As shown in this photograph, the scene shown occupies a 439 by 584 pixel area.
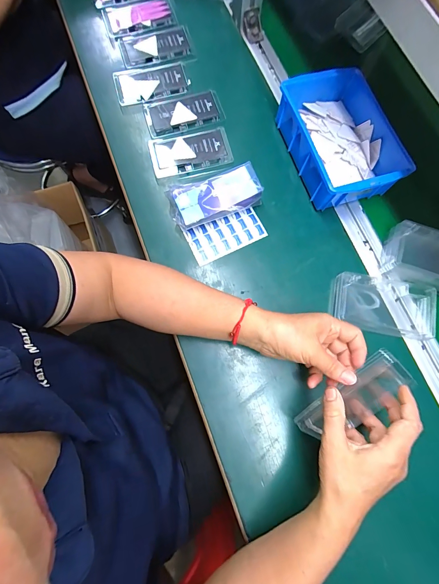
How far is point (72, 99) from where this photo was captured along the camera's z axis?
0.681 meters

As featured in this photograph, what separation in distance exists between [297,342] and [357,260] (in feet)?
0.620

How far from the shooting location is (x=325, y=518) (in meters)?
0.278

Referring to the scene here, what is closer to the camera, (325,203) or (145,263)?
(145,263)

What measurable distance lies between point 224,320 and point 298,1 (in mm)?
627

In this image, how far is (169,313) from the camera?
0.355 meters

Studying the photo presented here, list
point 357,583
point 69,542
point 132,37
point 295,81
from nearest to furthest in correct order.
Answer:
point 69,542, point 357,583, point 295,81, point 132,37

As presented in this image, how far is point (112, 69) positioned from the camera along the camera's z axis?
53.2cm

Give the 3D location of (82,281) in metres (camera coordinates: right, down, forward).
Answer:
(-0.156, -0.011, 0.329)

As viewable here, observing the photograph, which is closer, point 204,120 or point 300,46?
point 204,120

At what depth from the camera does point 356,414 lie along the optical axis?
355 millimetres

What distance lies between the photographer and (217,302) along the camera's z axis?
0.348 meters

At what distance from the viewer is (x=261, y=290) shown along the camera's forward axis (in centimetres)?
42.4

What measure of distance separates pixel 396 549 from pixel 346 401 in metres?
0.185

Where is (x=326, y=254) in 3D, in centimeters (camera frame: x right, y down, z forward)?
(15.9, -5.6, 43.2)

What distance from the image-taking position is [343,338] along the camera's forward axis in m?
0.334

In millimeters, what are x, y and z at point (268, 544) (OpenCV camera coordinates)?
(53, 272, 312)

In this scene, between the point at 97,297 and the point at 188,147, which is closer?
the point at 97,297

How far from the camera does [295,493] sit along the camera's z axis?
1.170ft

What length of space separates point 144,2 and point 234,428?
74.9 cm

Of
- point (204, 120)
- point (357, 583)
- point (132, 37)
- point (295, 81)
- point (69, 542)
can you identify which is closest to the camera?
point (69, 542)

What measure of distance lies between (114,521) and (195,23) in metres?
0.776

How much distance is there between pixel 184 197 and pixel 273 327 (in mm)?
231
